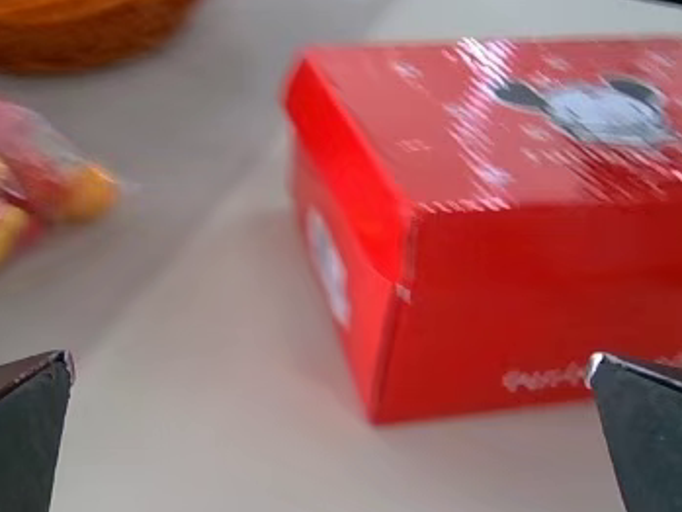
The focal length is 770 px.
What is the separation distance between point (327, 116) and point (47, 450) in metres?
0.21

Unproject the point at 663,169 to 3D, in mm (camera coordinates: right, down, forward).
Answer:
(99, -26, 251)

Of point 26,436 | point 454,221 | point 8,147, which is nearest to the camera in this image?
point 26,436

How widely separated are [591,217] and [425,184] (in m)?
0.05

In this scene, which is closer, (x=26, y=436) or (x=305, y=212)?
(x=26, y=436)

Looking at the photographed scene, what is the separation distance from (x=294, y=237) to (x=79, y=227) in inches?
3.86

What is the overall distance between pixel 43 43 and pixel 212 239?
0.552 ft

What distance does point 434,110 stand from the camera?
275 millimetres

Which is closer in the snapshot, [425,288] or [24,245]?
[425,288]

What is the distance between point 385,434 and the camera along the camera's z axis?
10.55 inches

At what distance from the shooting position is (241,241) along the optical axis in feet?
1.14

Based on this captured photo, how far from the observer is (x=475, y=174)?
0.788 feet

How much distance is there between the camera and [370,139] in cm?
25.4

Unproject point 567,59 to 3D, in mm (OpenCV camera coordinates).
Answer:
(87, -76, 318)

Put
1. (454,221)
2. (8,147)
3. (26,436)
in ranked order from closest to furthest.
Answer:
(26,436), (454,221), (8,147)

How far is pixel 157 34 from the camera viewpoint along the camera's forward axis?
1.535 ft

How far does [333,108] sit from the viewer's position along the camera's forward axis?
0.911ft

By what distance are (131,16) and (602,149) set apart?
0.912 ft

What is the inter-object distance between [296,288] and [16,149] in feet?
0.43

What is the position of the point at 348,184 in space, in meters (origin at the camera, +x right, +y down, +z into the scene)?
(0.002, -0.023, 0.266)

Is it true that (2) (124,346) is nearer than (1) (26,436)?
No

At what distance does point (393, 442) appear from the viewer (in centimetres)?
26.5

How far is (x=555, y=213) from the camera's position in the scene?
9.09 inches
